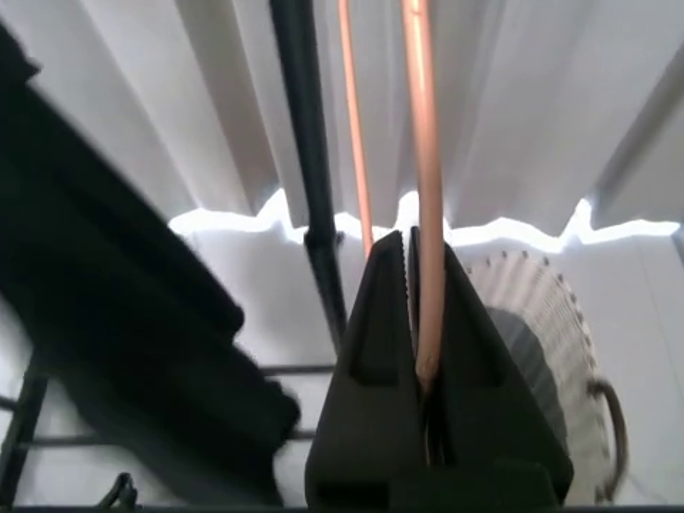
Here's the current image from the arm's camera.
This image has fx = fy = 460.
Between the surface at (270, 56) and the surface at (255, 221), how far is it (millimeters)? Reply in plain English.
They're about 506 mm apart.
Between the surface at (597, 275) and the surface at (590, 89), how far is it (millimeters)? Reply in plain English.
They're about 526 mm apart.
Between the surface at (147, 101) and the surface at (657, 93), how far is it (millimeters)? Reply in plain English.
They're about 944 mm apart.
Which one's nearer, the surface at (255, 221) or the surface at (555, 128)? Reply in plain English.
The surface at (555, 128), I think.
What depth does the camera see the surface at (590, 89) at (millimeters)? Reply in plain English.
Maybe 783 mm.
